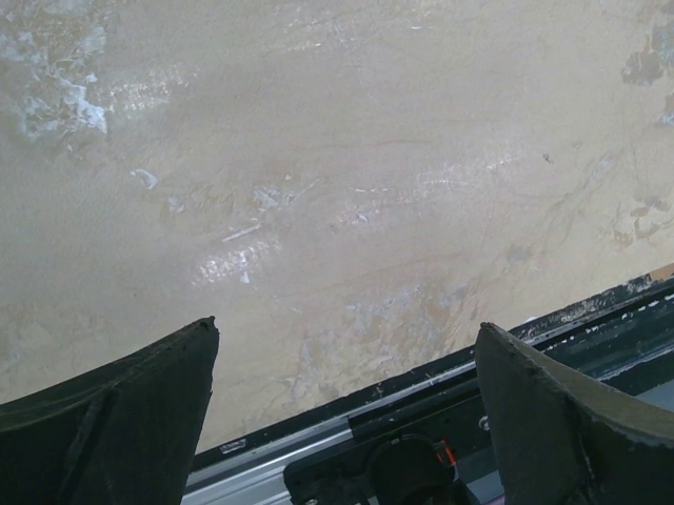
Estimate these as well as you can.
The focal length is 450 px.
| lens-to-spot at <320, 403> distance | 368 mm |
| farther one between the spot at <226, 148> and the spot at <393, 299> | the spot at <393, 299> |
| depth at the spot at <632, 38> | 306 mm |
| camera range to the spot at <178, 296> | 308 mm |
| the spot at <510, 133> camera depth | 314 mm |
